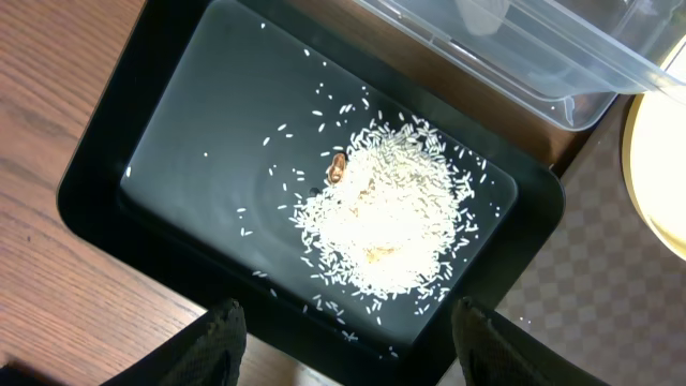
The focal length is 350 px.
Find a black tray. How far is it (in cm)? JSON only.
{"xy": [155, 214], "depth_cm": 25.3}
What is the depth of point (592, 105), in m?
0.230
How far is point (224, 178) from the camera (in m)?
0.247
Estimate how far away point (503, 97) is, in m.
0.235
